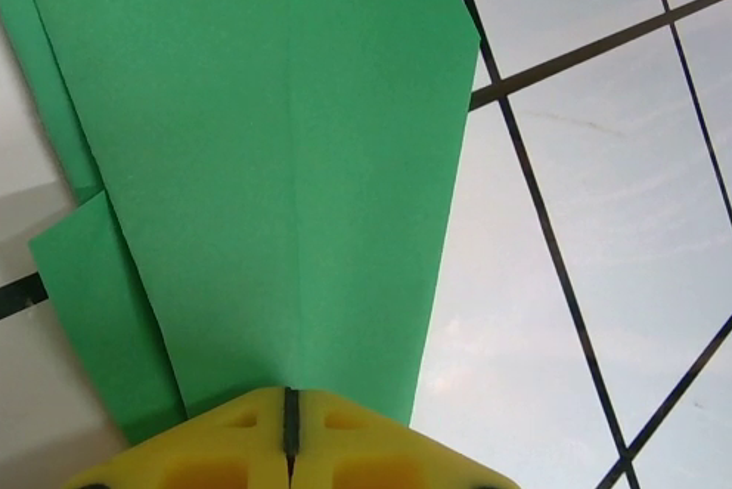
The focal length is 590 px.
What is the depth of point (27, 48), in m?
0.083
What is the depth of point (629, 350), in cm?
15.6
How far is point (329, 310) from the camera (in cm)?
10.4
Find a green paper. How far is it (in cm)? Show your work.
Position in the image: (89, 275)
Endpoints: (70, 337), (148, 306)
Span in pixels = √((148 − 70)² + (337 − 306)²) = 84 px
Physical span ≈ 1.2 cm
Depth = focal length × physical span / span in pixels = 590 × 1.2 / 84 = 8.4 cm
